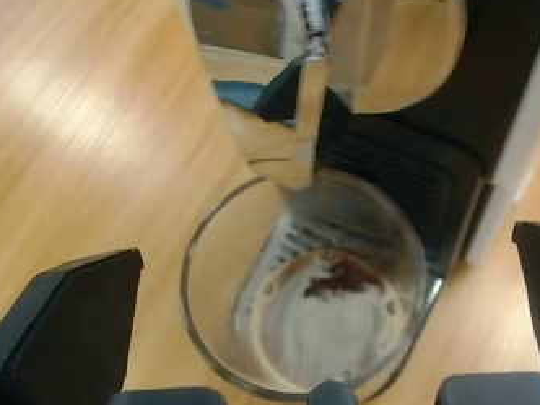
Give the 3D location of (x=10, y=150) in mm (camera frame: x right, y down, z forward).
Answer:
(-159, -30, 331)

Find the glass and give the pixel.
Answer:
(308, 285)

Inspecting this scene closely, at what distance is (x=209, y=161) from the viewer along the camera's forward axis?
0.967 ft

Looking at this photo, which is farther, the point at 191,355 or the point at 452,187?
the point at 191,355

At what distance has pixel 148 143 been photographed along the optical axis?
0.310 metres

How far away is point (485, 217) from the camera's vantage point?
17.6cm

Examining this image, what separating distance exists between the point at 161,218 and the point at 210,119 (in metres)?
0.068

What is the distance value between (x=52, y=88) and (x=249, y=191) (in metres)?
0.246

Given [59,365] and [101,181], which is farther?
[101,181]

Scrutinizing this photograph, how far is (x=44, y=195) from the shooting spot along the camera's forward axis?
12.18 inches

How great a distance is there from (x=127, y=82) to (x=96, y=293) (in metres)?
0.258

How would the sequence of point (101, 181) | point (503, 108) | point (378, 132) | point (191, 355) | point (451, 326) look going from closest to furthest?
point (503, 108) < point (378, 132) < point (451, 326) < point (191, 355) < point (101, 181)

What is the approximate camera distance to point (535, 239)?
0.339 feet

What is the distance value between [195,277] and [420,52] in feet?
0.300

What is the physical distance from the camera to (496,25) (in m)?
0.091

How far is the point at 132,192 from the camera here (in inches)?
11.69

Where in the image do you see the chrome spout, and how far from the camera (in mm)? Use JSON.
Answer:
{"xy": [298, 8], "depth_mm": 83}

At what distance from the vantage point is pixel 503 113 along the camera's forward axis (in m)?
0.107

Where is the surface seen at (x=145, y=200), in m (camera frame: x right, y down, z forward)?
(-0.071, 0.000, 0.293)
